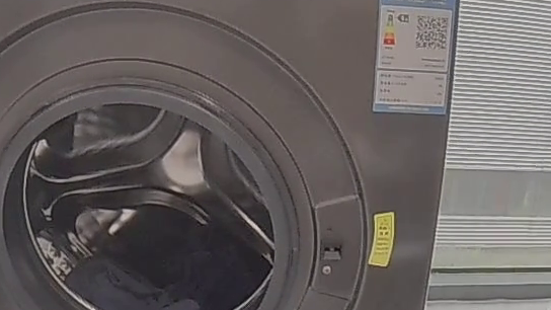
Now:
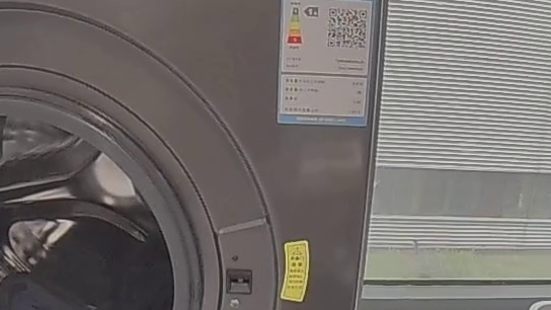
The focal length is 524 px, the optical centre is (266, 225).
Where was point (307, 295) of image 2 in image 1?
[390, 262]
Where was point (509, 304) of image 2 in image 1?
[530, 290]
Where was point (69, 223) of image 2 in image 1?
[131, 211]
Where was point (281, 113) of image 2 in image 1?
[375, 103]
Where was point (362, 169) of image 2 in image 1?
[439, 153]
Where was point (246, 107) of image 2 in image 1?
[345, 97]
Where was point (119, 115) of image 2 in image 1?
[230, 103]
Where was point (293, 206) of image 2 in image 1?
[380, 184]
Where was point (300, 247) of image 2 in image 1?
[387, 219]
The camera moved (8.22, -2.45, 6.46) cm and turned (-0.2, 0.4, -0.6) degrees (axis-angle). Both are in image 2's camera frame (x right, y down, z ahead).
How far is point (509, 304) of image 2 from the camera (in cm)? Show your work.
Match in image 1: (530, 290)
Lens distortion: too large to triangulate
Depth ≈ 125.8 cm
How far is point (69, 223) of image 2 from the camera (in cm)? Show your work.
Match in image 1: (131, 211)
Lens distortion: too large to triangulate
Depth ≈ 67.5 cm
